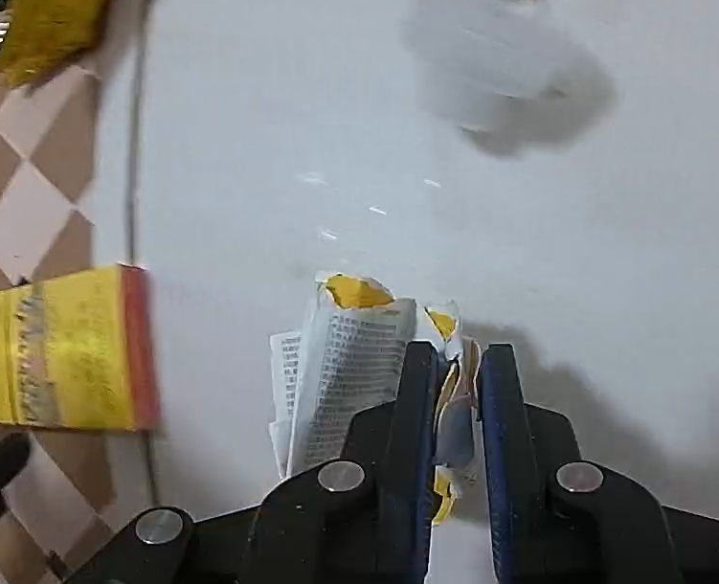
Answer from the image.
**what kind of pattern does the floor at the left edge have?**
it has a checkered diamond pattern in brown and pale pinkish tones.

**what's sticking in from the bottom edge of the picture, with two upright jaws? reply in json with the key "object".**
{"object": "black robot gripper"}

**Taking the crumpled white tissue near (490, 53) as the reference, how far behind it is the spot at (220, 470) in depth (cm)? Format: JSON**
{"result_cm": 3.5}

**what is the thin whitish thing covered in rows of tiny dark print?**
it looks like a printed paper or plastic wrapper, torn open with some yellow showing at the top.

